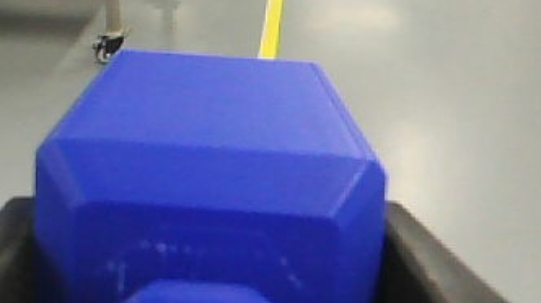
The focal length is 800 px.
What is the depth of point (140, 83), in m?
0.133
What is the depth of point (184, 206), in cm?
9.3
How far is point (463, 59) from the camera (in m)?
2.516
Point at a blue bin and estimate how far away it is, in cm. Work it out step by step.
Location: (211, 189)
Opposite edges: (38, 260), (377, 270)
Size in pixels = sqrt((377 - 38)^2 + (270 - 260)^2) = 339 px
Actual size: about 4.2 cm
Distance from the camera = focal length * actual size / size in pixels = 800 * 4.2 / 339 = 9.9 cm
